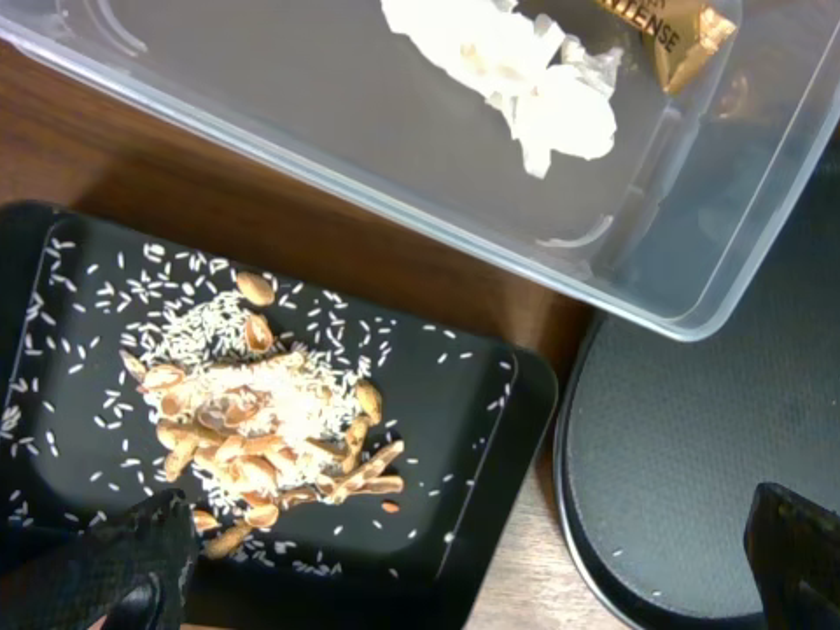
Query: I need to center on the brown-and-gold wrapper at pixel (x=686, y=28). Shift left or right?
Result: right
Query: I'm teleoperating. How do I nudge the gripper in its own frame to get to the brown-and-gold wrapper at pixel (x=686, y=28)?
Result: right: 0.105 m, up: 0.077 m and forward: 0.244 m
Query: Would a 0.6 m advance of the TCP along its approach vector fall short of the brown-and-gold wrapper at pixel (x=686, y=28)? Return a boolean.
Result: false
